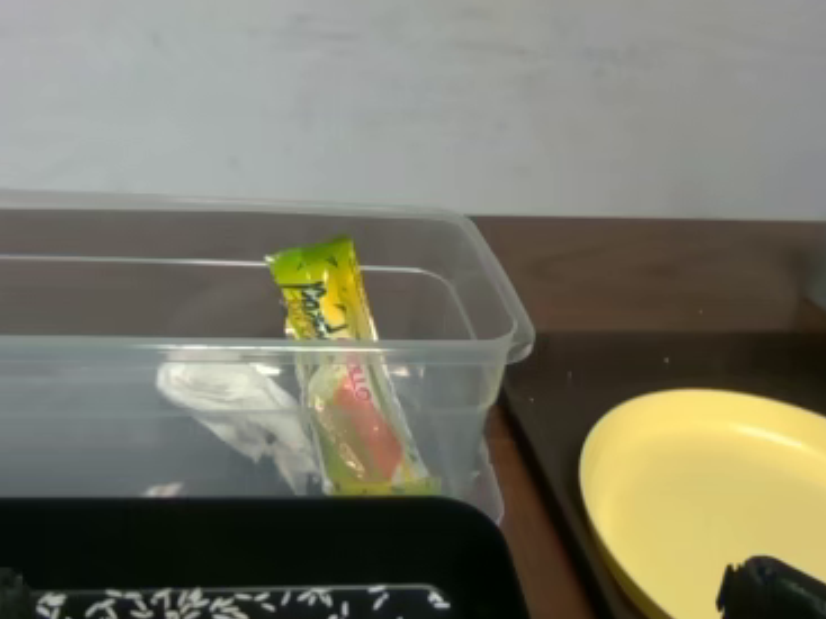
(1) At which pixel can you see a wrapper, and how far away, in cm? Don't guess: give "absent" if it isn't shown.
Solution: (336, 365), 26.2 cm
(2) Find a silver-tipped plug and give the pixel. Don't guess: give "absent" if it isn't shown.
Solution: absent
